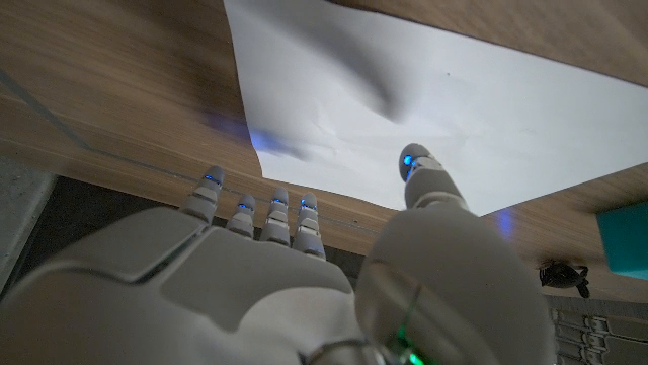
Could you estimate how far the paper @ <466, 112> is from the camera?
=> 14.3 centimeters
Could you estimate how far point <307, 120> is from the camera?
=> 17.7 centimeters
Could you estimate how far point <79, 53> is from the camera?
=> 15.8 centimeters
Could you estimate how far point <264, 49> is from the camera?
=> 12.9 centimeters
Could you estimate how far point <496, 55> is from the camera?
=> 10.9 centimeters
